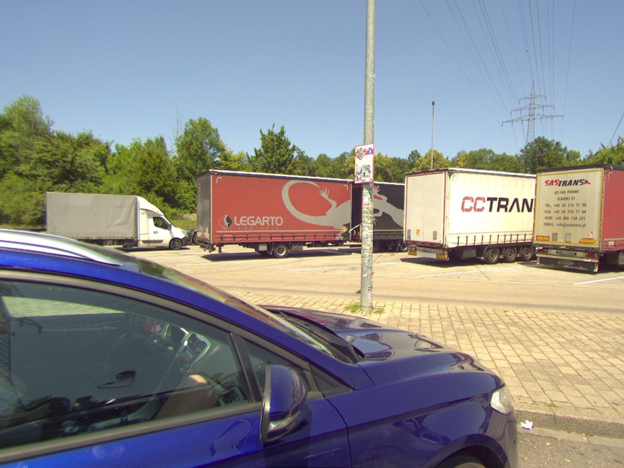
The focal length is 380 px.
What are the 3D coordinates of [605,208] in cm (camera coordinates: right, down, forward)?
(1107, -91, 1434)

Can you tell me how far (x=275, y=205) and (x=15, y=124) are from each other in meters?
36.5

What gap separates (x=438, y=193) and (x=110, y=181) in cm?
3441

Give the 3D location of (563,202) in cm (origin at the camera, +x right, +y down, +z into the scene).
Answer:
(999, -121, 1514)

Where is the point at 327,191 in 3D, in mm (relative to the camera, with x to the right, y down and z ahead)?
(820, -2185, 20385)

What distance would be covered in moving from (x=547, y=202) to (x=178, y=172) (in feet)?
127

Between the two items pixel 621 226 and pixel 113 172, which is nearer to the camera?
pixel 621 226

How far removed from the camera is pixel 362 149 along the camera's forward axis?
21.2 ft

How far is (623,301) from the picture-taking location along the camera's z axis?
834 cm

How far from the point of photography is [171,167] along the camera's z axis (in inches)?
1606

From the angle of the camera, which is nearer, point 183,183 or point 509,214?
point 509,214

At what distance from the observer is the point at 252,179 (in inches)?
718

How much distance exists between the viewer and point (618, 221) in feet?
49.0

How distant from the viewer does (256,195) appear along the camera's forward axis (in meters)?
18.4

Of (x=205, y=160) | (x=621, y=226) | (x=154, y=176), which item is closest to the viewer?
(x=621, y=226)

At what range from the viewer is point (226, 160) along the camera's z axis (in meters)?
41.8

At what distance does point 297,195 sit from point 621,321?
14981 millimetres

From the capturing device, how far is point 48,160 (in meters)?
37.3

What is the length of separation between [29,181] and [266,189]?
95.3ft

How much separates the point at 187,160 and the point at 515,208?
3240cm

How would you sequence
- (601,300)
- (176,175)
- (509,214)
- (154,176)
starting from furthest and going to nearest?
1. (176,175)
2. (154,176)
3. (509,214)
4. (601,300)

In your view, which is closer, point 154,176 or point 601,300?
point 601,300

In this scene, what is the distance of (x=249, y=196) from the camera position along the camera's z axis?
1823 cm
